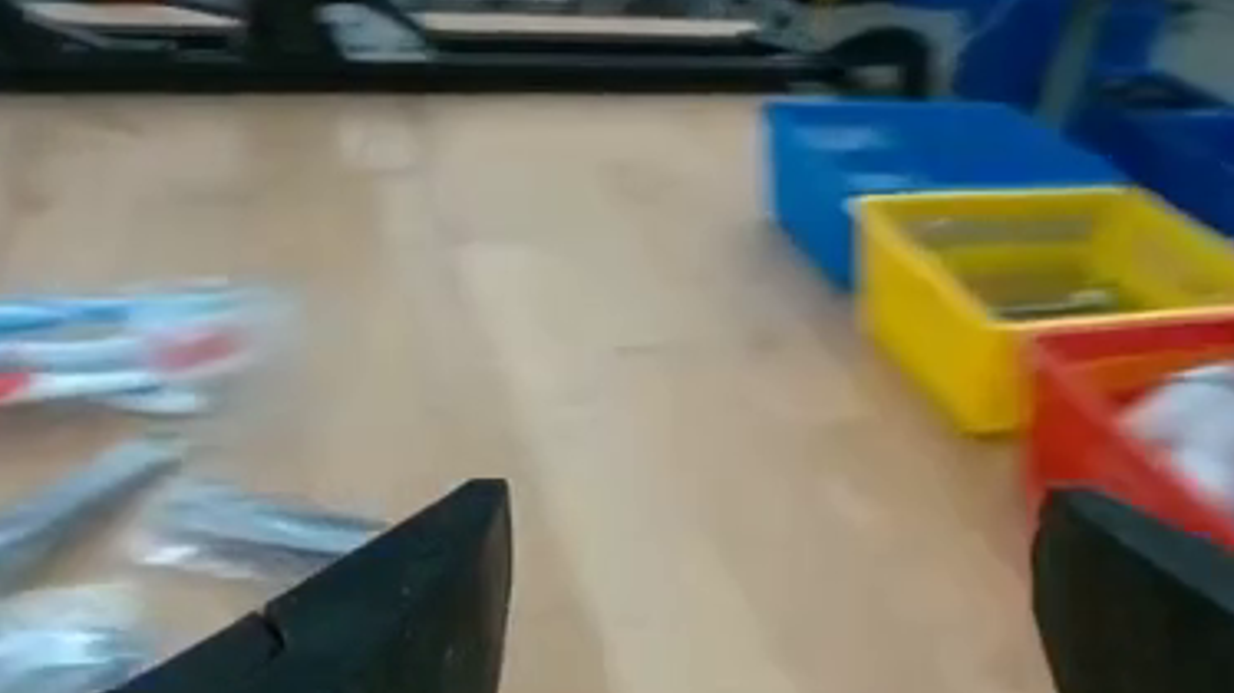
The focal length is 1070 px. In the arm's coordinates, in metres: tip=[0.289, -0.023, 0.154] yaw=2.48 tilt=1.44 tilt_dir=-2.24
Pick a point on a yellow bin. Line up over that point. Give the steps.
Yellow bin: pixel (981, 262)
Spot straight below the gripper: below the picture
Gap right in the picture ≈ 0.146 m
Gap up in the picture ≈ 0.359 m
Picture right, in the arm's axes = (cos(yaw), sin(yaw)) = (cos(2.48), sin(2.48)) = (-0.789, 0.614)
Picture up, in the arm's axes = (-sin(yaw), cos(yaw)) = (-0.614, -0.789)
Move = gap right × picture right + gap up × picture up = 0.146 × (-0.789, 0.614) + 0.359 × (-0.614, -0.789) = (-0.336, -0.194) m
New position = tip + move = (0.289, -0.023) + (-0.336, -0.194) = (-0.047, -0.217) m
Length of the move = √((-0.336)² + (-0.194)²) = 0.388 m
Lined up before the move (within 0.02 m)? 0.388 ≥ 0.02, so no
